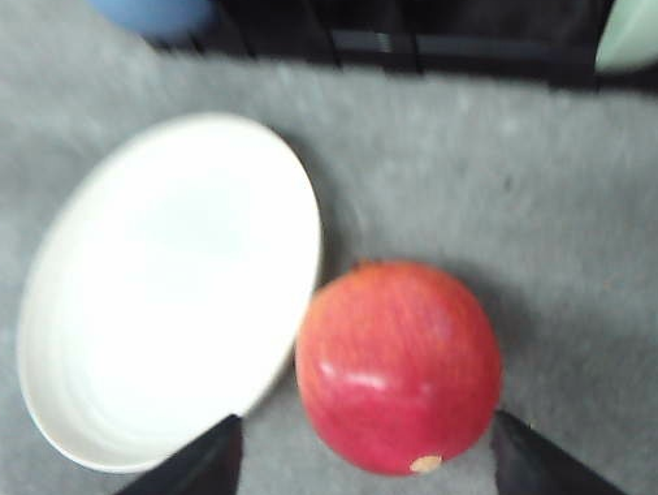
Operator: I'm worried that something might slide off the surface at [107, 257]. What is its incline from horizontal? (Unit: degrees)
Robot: 21 deg.
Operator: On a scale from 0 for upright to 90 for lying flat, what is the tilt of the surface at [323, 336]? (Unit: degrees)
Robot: 70 deg.
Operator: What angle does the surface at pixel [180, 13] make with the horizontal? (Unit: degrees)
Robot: 64 deg.
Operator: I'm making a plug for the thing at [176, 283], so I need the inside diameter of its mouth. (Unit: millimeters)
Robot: 187 millimetres.
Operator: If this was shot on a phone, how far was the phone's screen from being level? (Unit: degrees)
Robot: 38 deg.
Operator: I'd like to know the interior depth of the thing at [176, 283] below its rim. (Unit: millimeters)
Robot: 23 millimetres.
